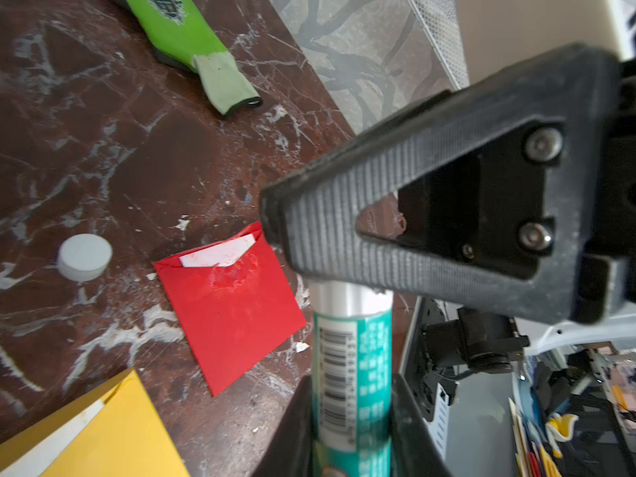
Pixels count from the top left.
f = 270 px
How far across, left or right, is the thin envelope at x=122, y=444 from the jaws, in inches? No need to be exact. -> Maybe 6 inches to the left.
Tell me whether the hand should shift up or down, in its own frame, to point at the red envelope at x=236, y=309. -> The gripper should go down.
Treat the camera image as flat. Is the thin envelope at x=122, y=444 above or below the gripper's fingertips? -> The thin envelope at x=122, y=444 appears below the gripper's fingertips in the camera image.
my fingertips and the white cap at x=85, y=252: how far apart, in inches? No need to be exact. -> 7 inches, roughly.
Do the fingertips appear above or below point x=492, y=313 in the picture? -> In the picture, the fingertips are below point x=492, y=313.
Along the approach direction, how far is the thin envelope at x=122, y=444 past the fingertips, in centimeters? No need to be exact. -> About 3 centimeters along the axis.
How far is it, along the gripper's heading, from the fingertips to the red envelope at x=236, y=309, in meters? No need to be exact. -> About 0.13 meters, forward only.
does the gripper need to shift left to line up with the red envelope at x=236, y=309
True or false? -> true
